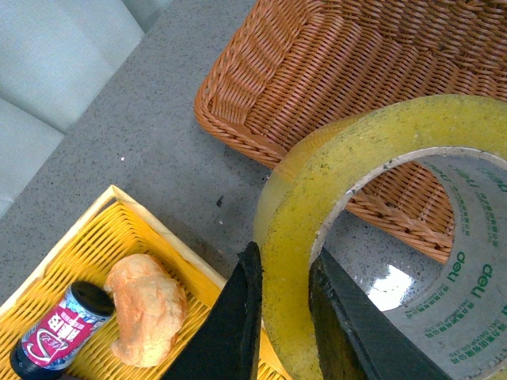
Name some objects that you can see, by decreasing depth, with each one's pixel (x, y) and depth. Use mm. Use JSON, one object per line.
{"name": "brown wicker basket", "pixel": [293, 68], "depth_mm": 347}
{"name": "yellow plastic basket", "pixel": [116, 227], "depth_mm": 300}
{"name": "black and pink can", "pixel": [51, 345], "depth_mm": 267}
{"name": "bread roll", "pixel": [150, 305], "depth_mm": 257}

